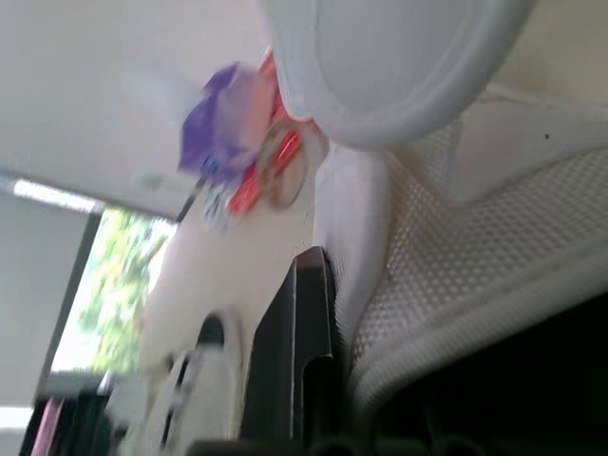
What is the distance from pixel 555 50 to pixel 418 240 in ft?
0.39

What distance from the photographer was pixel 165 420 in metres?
0.30

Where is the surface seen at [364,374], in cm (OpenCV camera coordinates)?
(0.9, 2.1, 5.5)

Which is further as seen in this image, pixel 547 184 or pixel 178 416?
pixel 178 416

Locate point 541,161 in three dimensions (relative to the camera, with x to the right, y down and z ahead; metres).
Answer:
(0.044, -0.013, 0.069)

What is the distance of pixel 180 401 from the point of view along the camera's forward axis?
31.0cm

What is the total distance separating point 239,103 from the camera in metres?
0.37

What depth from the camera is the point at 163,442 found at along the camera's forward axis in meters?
0.29

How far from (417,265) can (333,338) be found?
0.02 metres

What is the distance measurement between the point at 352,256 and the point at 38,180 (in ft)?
3.27

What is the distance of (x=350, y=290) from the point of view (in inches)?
2.46

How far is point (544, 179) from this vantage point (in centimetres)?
6.5

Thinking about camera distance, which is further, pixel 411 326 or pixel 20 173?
pixel 20 173

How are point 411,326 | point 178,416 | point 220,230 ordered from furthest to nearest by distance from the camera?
point 220,230 > point 178,416 > point 411,326

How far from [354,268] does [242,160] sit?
332mm

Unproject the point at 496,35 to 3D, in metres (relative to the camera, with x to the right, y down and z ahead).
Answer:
(0.036, -0.038, 0.070)

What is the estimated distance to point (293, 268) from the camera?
7.3 centimetres

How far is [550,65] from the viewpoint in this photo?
130mm

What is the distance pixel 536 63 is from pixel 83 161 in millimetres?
889

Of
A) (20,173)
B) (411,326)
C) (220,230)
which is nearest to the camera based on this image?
(411,326)

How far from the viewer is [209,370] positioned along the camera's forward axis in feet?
1.08

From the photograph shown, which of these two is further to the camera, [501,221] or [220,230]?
[220,230]
